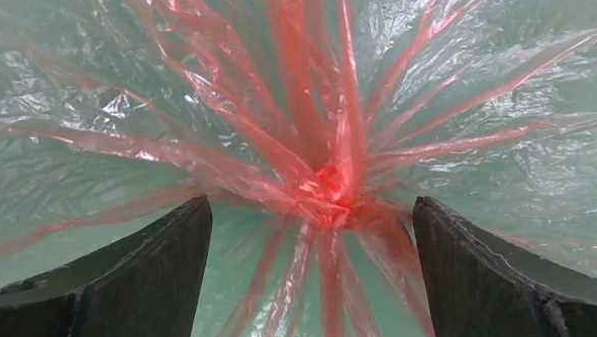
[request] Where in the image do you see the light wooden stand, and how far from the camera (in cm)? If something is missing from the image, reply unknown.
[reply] unknown
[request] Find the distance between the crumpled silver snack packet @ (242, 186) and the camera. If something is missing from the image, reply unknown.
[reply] unknown
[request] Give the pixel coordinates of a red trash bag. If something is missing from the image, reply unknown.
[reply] (334, 180)
